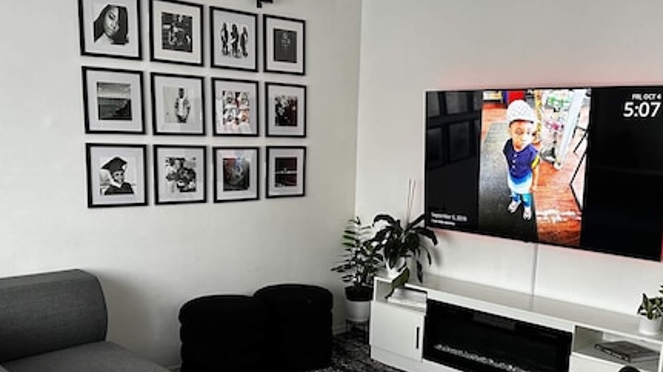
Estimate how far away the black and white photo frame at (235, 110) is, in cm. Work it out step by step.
Edges: (235, 79), (235, 135)
Actual size: about 33.9 cm
Apparent size = 135 - 79 = 56 px
Focal length: about 710 px
Distance from the camera = focal length * actual size / apparent size = 710 * 33.9 / 56 = 429.8 cm
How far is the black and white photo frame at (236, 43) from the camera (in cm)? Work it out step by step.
Edges: (233, 9), (233, 69)
Actual size: about 35.4 cm
Apparent size = 69 - 9 = 60 px
Distance from the camera = focal length * actual size / apparent size = 710 * 35.4 / 60 = 418.9 cm
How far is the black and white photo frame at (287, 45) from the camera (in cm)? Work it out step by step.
Edges: (283, 17), (283, 73)
Actual size: about 35.8 cm
Apparent size = 73 - 17 = 56 px
Distance from the camera = focal length * actual size / apparent size = 710 * 35.8 / 56 = 453.9 cm
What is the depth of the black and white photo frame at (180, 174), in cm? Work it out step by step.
Edges: (180, 146), (180, 203)
Actual size: about 33.2 cm
Apparent size = 203 - 146 = 57 px
Distance from the camera = focal length * actual size / apparent size = 710 * 33.2 / 57 = 413.5 cm
